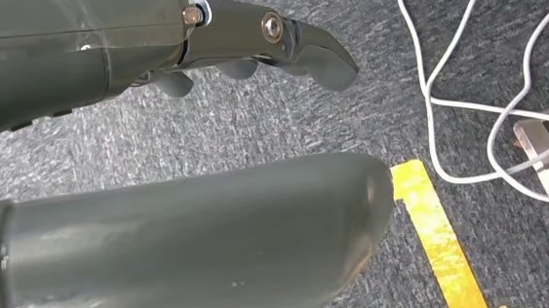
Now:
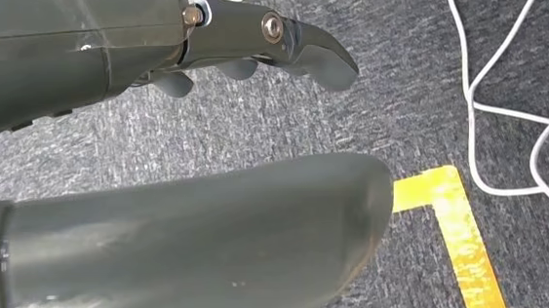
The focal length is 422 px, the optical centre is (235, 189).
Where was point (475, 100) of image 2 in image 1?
[432, 96]
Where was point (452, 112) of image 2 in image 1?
[413, 109]
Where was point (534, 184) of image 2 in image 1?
[493, 170]
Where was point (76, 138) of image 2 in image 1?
[53, 165]
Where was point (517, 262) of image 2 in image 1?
[486, 246]
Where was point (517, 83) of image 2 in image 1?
[469, 77]
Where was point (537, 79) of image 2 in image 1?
[487, 71]
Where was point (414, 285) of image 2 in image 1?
[393, 278]
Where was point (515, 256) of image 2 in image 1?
[484, 241]
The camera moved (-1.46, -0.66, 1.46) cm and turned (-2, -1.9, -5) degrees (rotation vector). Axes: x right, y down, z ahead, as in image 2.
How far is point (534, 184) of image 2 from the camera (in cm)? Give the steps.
In image 1: (493, 170)
Lens distortion: small
With the camera's turn undone = (493, 170) rotated by (2, 1.9, 5) degrees = (514, 178)
Shift in x = 514 − 534 = -20 px
Pixels from centre = 514 − 235 = 279 px
Depth = (focal length × move right − pixels from centre × move ahead) / shift = (422 × (-1.46) − 279 × 1.46) / (-20) = (-616.12 − 407.34) / (-20) = -1023.46 / (-20) = 51.2 cm
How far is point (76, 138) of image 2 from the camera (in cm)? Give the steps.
In image 1: (53, 165)
Lens distortion: small
With the camera's turn undone = (53, 165) rotated by (2, 1.9, 5) degrees = (72, 136)
Shift in x = 72 − 76 = -4 px, too small to triangulate
Estimated depth ≈ 88.9 cm
